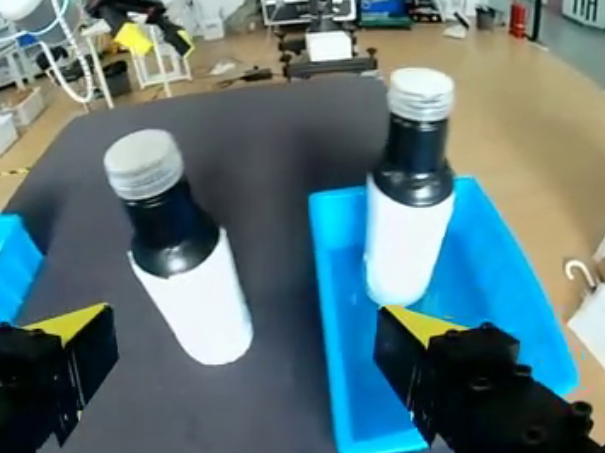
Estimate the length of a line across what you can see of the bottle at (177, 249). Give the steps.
True size ≈ 6.1 cm
Edges: (134, 274), (219, 226)
Size in pixels = √((219 − 134)² + (274 − 226)²) = 98 px
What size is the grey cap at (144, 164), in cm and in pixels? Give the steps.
True size ≈ 4.0 cm
Edges: (109, 182), (178, 147)
Size in pixels = √((178 − 109)² + (182 − 147)²) = 77 px
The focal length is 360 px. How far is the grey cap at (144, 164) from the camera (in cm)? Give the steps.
Depth = focal length × true size / size in pixels = 360 × 4.0 / 77 = 18.7 cm
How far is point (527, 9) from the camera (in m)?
2.97
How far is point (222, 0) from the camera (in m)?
3.85
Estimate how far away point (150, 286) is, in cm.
21.4
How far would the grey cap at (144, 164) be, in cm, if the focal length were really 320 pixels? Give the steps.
Depth = focal length × true size / size in pixels = 320 × 4.0 / 77 = 16.6 cm
